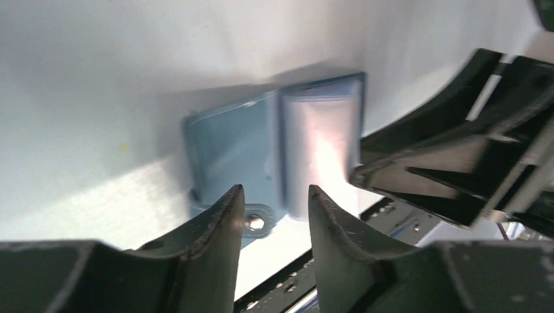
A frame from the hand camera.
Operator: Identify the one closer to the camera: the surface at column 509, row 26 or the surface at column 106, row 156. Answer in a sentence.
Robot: When the surface at column 509, row 26 and the surface at column 106, row 156 are compared by distance to the camera, the closer is the surface at column 106, row 156.
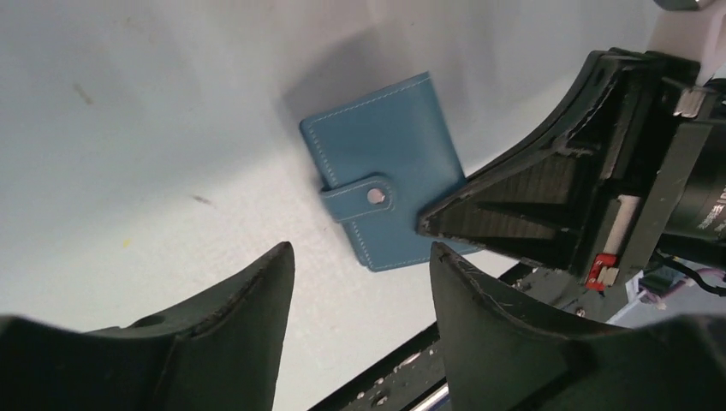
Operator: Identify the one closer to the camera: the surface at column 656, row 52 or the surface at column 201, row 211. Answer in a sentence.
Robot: When the surface at column 656, row 52 and the surface at column 201, row 211 are compared by distance to the camera, the closer is the surface at column 656, row 52.
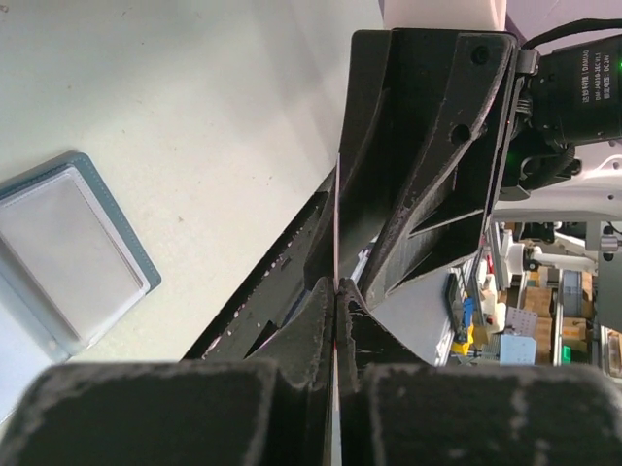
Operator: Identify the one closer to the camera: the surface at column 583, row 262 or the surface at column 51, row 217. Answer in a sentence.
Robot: When the surface at column 583, row 262 and the surface at column 51, row 217 are compared by distance to the camera, the closer is the surface at column 51, row 217.
